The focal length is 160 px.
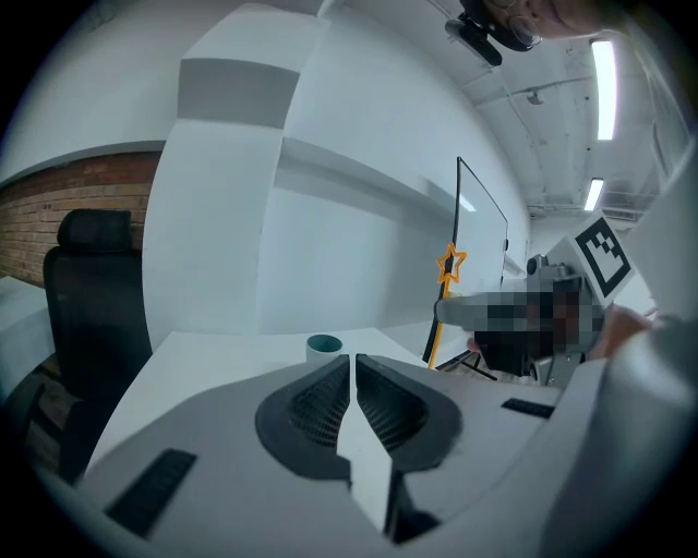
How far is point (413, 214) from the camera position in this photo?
0.98 meters

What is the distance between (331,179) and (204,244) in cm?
59.6

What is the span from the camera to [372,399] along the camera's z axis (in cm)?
8.5

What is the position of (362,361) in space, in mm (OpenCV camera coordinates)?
(8, 53, 96)

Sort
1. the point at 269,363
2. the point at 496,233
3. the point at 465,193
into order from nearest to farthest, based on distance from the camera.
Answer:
the point at 269,363, the point at 465,193, the point at 496,233

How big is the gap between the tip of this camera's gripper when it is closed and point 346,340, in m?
0.51

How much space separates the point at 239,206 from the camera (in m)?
0.42

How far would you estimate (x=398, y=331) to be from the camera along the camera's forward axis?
1079mm

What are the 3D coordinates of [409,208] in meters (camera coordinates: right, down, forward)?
(0.368, -0.428, 0.953)

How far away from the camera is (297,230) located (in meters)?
0.69

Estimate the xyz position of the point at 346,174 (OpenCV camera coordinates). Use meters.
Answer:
(-0.021, -0.503, 0.734)

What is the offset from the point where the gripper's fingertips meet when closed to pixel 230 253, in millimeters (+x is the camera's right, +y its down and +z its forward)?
(-373, -125, 324)

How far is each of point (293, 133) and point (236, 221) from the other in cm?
38.1

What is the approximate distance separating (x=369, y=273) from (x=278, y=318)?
514 mm

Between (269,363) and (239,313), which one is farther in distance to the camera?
(239,313)

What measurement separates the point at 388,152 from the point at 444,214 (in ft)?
2.00

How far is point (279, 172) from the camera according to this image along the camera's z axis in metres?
0.60

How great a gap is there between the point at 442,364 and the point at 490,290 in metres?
0.93

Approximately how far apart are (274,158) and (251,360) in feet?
2.00

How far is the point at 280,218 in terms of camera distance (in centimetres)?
64.5

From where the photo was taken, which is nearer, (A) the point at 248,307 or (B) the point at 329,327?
(A) the point at 248,307

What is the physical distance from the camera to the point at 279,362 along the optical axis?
0.39 meters

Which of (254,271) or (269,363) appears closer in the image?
(269,363)

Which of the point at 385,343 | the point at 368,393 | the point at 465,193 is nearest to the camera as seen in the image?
the point at 368,393

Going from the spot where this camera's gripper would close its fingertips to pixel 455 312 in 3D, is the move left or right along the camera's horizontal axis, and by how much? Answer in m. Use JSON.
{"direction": "right", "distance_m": 0.084}

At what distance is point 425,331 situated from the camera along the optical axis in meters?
1.23

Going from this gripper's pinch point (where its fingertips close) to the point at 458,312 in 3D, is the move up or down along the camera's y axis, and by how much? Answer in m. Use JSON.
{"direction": "up", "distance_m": 0.023}
